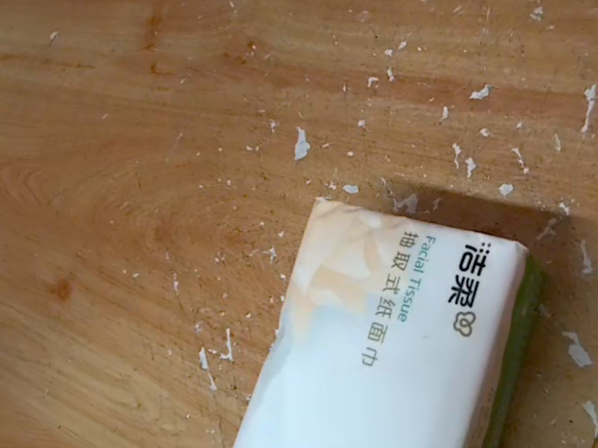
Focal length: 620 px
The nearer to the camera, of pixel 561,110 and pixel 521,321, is pixel 521,321.
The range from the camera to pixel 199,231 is 36.6 cm.
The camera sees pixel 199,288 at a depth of 35.1 cm.
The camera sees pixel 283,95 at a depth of 36.5 cm.
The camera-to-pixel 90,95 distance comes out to 47.2 cm.
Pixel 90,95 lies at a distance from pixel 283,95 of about 16.8 cm.
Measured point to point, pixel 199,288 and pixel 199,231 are 3.2 cm apart.
